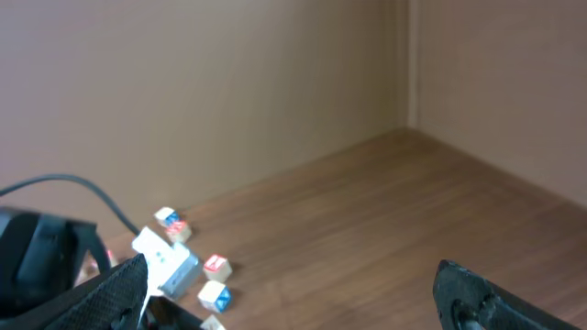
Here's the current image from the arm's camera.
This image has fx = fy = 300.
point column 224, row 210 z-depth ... 648 millimeters
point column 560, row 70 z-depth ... 453 millimeters
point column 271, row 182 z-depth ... 703 millimeters
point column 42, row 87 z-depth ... 494 millimeters
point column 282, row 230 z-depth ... 558 millimeters
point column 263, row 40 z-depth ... 588 millimeters
